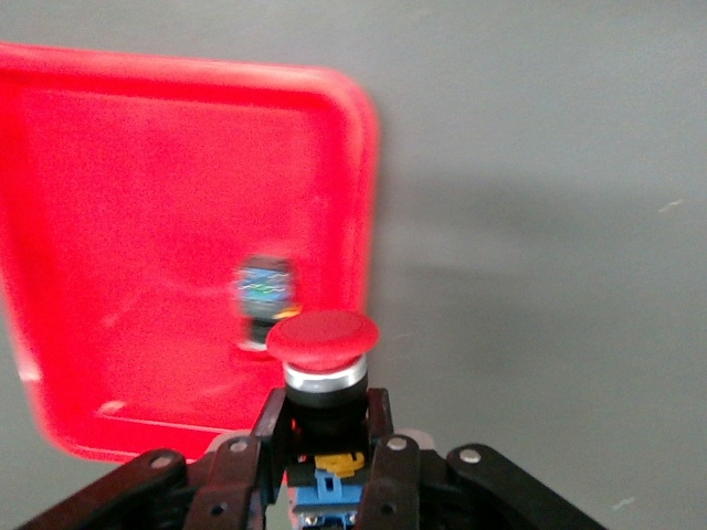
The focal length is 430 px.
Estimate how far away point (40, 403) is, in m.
0.365
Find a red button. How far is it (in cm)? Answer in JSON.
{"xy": [315, 341], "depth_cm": 14.2}
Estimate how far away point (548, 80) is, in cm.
26.4
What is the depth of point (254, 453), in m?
0.116
